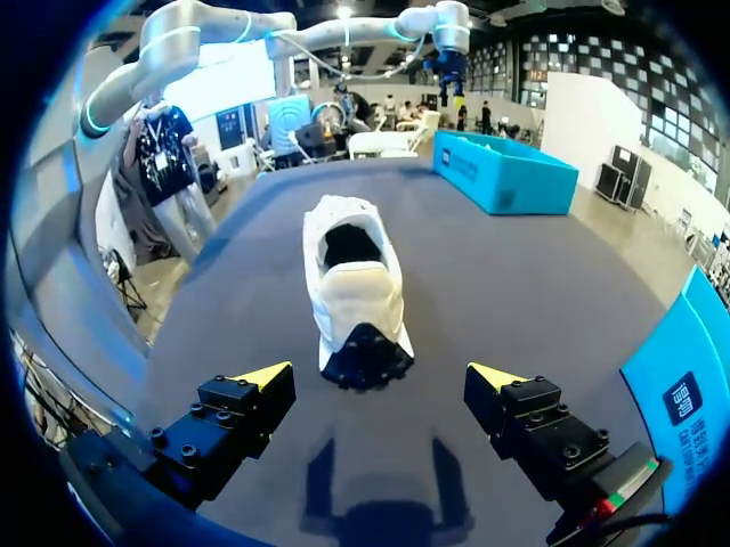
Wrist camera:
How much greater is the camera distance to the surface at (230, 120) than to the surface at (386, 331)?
~310.0 cm
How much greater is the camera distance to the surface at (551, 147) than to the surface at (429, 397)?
~390.6 cm
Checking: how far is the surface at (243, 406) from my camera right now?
~6.7 cm
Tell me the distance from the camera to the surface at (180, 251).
~123.3 cm
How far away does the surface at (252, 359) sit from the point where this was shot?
~23.4 cm
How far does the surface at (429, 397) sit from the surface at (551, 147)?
~661.4 cm
